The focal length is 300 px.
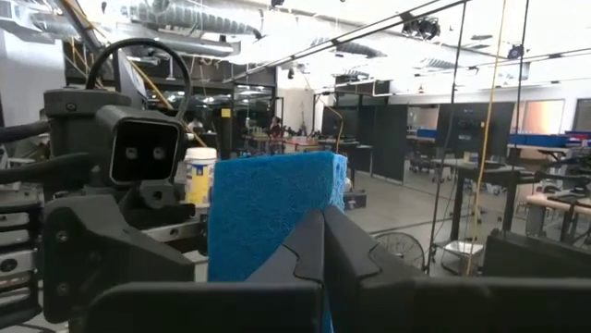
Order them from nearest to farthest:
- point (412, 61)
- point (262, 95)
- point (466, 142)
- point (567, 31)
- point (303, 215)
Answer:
point (303, 215)
point (466, 142)
point (567, 31)
point (412, 61)
point (262, 95)

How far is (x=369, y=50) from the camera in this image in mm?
4967

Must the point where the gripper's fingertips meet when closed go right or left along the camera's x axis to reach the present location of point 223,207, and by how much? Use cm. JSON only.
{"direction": "left", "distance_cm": 4.3}

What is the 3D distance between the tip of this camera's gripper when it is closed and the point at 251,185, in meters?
0.039

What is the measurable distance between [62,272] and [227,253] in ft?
0.265

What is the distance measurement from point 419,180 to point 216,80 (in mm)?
4385

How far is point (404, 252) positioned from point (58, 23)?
5.526 meters

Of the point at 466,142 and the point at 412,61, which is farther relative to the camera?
the point at 412,61

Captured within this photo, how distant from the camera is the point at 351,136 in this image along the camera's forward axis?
197.98 inches

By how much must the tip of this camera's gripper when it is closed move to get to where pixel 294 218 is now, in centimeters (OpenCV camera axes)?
(-1.0, 0.2, 1.4)

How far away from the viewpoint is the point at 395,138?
17.814 feet

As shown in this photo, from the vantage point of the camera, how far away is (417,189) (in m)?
5.361

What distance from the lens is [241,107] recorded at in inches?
226.38

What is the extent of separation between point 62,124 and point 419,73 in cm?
600.7

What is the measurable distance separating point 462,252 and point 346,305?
3.005 metres

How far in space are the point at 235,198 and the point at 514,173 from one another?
2.852m

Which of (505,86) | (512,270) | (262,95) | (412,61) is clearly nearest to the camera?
(512,270)

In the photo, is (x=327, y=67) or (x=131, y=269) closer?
(x=131, y=269)

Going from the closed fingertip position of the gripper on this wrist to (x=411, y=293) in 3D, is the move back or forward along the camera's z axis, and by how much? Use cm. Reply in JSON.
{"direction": "back", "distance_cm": 6.8}

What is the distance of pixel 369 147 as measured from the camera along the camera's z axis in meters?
5.289

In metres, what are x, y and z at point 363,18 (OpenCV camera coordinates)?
(0.985, -2.101, 4.152)

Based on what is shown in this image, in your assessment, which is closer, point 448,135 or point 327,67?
point 448,135

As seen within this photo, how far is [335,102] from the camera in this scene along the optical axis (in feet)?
17.945

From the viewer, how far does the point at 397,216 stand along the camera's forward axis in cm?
411.2

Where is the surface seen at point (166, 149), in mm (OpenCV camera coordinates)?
(-92, -14, 216)

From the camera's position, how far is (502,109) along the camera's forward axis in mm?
2186

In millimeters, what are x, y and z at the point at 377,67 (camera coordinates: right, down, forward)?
(1566, -1863, 5529)
